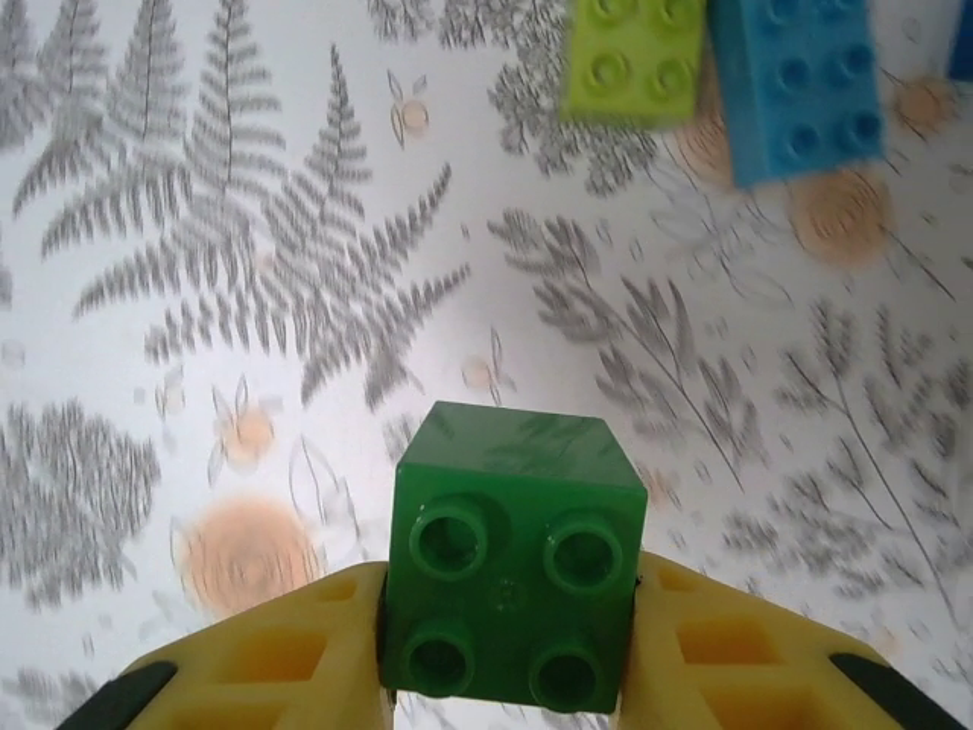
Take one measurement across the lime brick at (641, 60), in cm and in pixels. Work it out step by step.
Physical size ≈ 3.3 cm
Opposite edges: (567, 54), (700, 66)
Size in pixels = √((700 − 567)² + (66 − 54)²) = 134 px
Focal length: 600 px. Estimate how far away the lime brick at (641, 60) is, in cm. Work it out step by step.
Distance from the camera = focal length × physical size / size in pixels = 600 × 3.3 / 134 = 14.8 cm
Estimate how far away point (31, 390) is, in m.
0.168
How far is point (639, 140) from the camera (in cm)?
16.6
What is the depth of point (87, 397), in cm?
16.9
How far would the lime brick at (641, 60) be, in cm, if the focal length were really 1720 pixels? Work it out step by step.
Distance from the camera = focal length × physical size / size in pixels = 1720 × 3.3 / 134 = 42.4 cm
